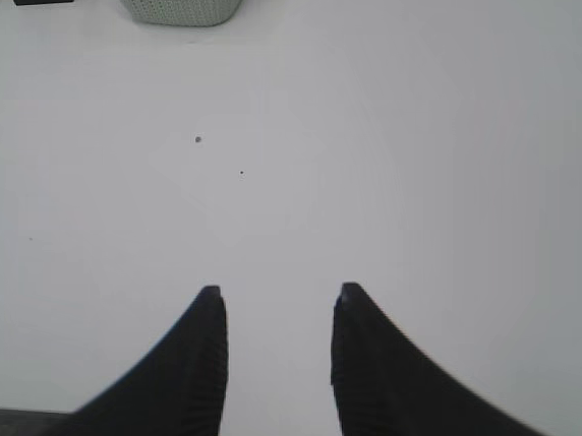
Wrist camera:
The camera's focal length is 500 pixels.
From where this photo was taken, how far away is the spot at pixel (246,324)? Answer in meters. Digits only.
0.347
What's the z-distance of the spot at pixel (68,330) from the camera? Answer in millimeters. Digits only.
352
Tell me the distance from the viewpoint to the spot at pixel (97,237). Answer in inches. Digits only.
15.5
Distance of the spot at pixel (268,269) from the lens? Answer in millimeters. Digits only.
369
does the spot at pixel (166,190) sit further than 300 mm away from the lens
yes
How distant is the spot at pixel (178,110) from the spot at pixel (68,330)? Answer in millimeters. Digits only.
221
